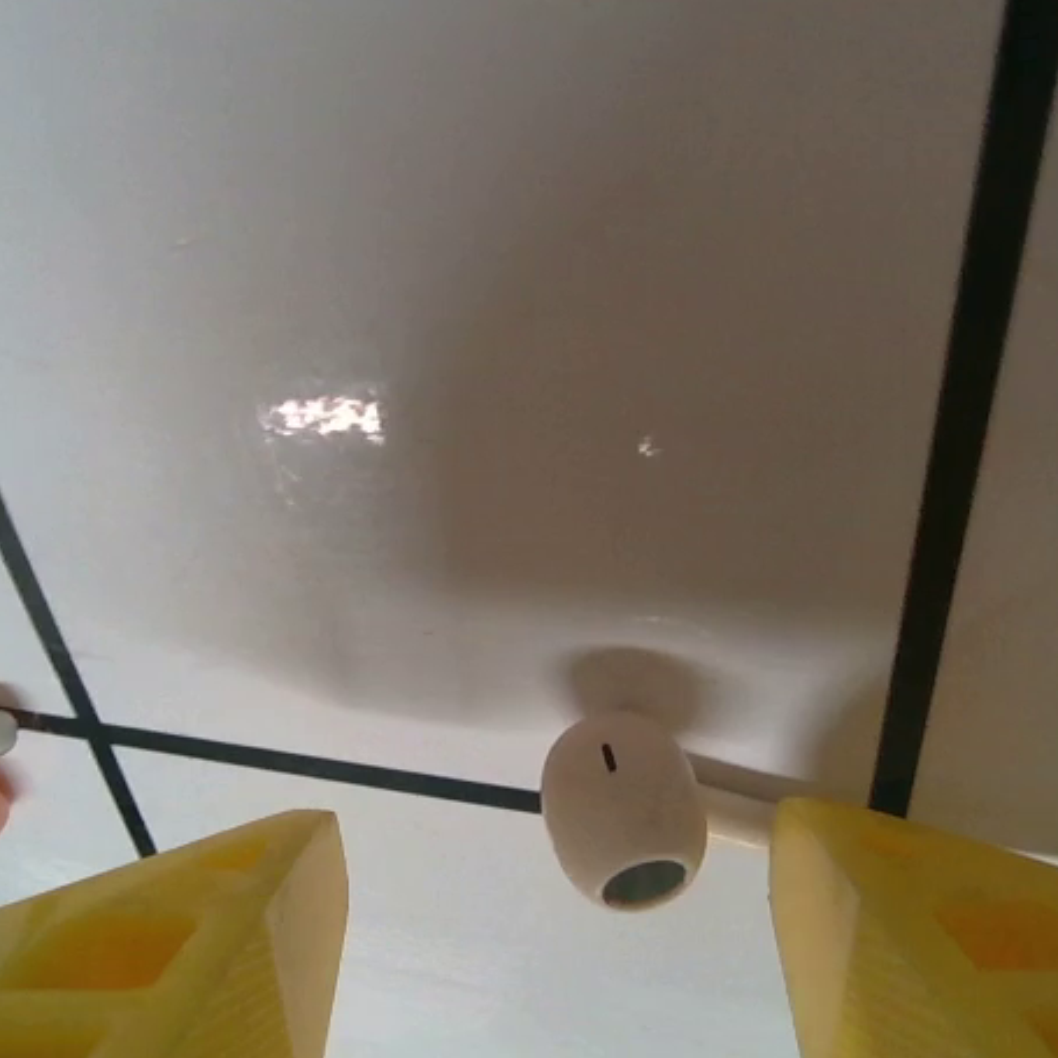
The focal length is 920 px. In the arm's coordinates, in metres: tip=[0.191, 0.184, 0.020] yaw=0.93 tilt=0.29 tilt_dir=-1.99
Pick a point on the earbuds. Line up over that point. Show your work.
Earbuds: pixel (622, 812)
Going straight down, the gripper lands at: (554, 853)
Offset right in the picture ~ 0.007 m
Offset up in the picture ~ 0.010 m
Picture right, in the arm's axes = (cos(yaw), sin(yaw)) = (cos(0.93), sin(0.93)) = (0.598, 0.802)
Picture up, in the arm's axes = (-sin(yaw), cos(yaw)) = (-0.802, 0.598)
Move = offset right * picture right + offset up * picture up = 0.007 * (0.598, 0.802) + 0.010 * (-0.802, 0.598) = (-0.004, 0.012) m
New position = tip + move = (0.191, 0.184) + (-0.004, 0.012) = (0.187, 0.196) m
Length of the move = sqrt((-0.004)**2 + 0.012**2) = 0.013 m
Lined up already (within 0.02 m)? 0.013 < 0.02, so yes
